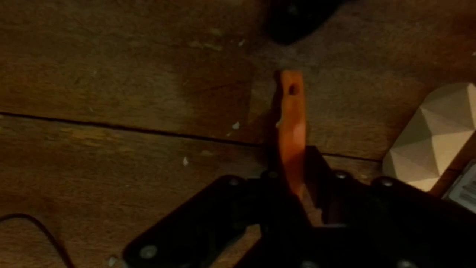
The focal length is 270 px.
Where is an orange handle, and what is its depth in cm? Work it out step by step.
Position in the image: (291, 127)
Endpoints: (278, 134), (305, 134)
Span in the image = 305 − 278 = 27 px
Real span ≈ 1.5 cm
Distance = focal length × real span ÷ span in the image = 270 × 1.5 ÷ 27 = 15.0 cm
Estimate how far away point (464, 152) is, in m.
0.194
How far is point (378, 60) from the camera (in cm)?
17.1
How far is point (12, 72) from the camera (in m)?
0.151
